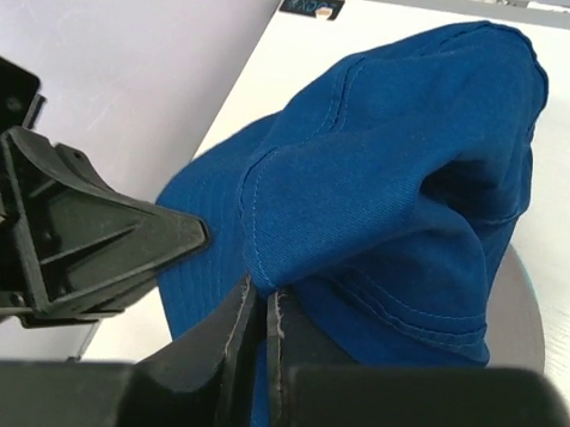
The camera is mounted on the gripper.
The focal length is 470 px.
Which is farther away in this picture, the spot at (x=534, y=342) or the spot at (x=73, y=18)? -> spot at (x=73, y=18)
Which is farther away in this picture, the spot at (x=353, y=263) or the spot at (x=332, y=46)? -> spot at (x=332, y=46)
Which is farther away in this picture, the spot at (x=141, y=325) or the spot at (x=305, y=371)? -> spot at (x=141, y=325)
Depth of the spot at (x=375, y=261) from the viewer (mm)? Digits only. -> 144
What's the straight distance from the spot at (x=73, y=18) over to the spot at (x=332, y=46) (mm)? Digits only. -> 330
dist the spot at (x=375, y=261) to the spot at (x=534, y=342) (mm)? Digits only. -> 246
